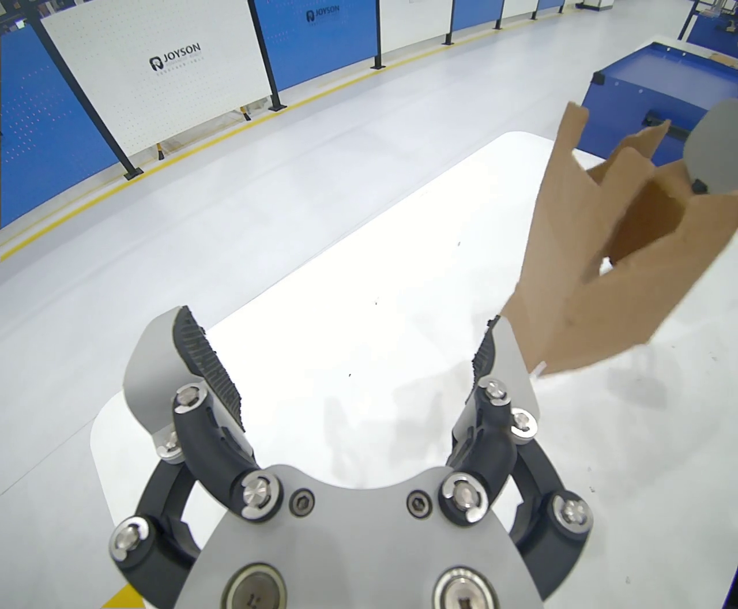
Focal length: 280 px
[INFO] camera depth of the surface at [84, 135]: 5.8 feet
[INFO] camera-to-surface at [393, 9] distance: 9.2 feet
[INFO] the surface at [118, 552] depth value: 0.2 feet
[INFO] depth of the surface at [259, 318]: 1.3 feet
